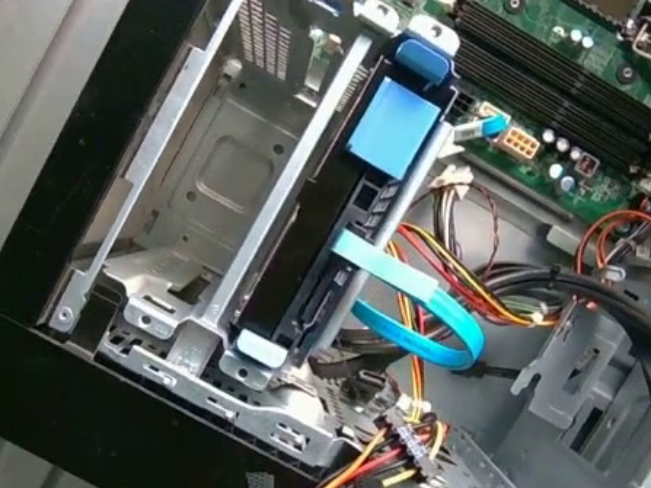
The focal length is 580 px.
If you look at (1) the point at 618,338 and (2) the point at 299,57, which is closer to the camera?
(2) the point at 299,57

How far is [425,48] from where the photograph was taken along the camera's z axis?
0.592ft

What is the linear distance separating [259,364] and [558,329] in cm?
17.7

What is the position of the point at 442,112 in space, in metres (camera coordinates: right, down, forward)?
(0.039, -0.044, 0.200)

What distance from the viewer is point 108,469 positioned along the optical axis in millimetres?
167

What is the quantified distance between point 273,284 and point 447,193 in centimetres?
16.8

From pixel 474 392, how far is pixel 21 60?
1.100 feet

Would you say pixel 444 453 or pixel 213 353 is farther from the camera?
pixel 444 453

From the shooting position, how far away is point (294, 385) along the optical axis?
227 millimetres

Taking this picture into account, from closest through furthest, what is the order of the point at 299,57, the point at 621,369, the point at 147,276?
1. the point at 147,276
2. the point at 299,57
3. the point at 621,369

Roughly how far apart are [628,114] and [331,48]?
0.196 metres

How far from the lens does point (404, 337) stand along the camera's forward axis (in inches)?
9.24

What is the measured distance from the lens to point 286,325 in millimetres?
191

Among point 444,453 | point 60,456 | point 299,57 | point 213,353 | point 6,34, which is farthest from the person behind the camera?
point 6,34

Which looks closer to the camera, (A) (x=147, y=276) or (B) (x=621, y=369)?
(A) (x=147, y=276)

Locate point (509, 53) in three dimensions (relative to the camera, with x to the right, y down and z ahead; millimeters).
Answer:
(100, -104, 329)

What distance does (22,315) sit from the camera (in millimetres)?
163

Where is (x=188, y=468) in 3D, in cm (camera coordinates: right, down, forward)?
(-4.2, 6.9, 17.0)

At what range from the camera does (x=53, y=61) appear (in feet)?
1.078

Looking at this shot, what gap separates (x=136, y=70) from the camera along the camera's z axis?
163mm

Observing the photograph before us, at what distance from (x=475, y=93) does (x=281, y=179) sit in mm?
185

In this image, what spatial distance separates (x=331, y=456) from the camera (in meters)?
0.180

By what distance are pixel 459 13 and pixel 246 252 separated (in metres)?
0.210
